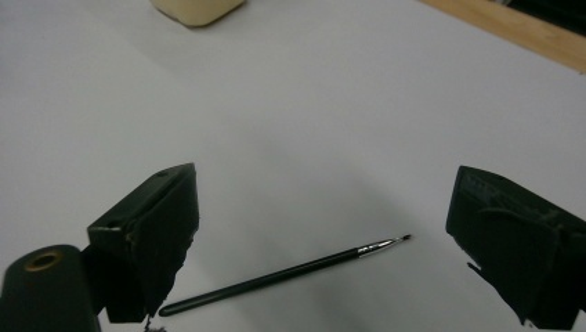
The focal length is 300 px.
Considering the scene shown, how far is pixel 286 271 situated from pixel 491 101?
21.6cm

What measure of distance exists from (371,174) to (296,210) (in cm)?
5.9

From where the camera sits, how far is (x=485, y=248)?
76 mm

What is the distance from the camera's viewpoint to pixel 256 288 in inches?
6.69

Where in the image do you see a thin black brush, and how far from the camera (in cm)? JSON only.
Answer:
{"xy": [284, 274], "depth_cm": 17.3}

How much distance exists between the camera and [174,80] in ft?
0.83

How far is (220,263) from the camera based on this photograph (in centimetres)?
17.7

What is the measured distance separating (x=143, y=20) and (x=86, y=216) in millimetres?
209

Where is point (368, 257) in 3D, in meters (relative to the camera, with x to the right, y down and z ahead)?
(0.045, 0.055, 0.180)

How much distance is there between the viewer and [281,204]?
0.20m

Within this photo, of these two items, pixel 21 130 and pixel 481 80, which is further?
pixel 481 80

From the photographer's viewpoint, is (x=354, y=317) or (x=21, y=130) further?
(x=21, y=130)

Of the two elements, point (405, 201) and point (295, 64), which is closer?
point (405, 201)

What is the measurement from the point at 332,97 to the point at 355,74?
3.6 cm

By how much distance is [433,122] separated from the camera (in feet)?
0.77

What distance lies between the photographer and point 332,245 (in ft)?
0.60

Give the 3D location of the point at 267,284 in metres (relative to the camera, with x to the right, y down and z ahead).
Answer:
(-0.014, 0.068, 0.171)

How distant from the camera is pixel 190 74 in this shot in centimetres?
25.9
